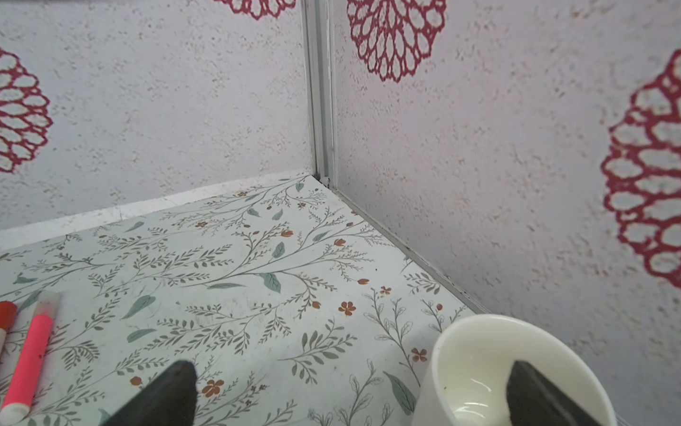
> distance from camera to the spot at pixel (574, 312)? Round it.
Around 28 centimetres.
> For the spot at pixel (201, 140) and the spot at pixel (457, 227), whose distance to the camera is larger?
The spot at pixel (201, 140).
> Compare the spot at pixel (582, 397) with the spot at pixel (665, 94): which one is closer to the camera?
The spot at pixel (582, 397).
> In this picture, how far from the camera is the spot at pixel (651, 370)? Round it.
Around 24 centimetres.
> distance from camera to the spot at pixel (353, 100)? Round it.
Around 52 centimetres.
> What is the true 3D distance from the spot at pixel (574, 312) to the spot at pixel (457, 227)? Round it.
Around 14 centimetres.
> Distance, the spot at pixel (651, 370) to the spot at pixel (665, 94)? Round it.
Around 19 centimetres.
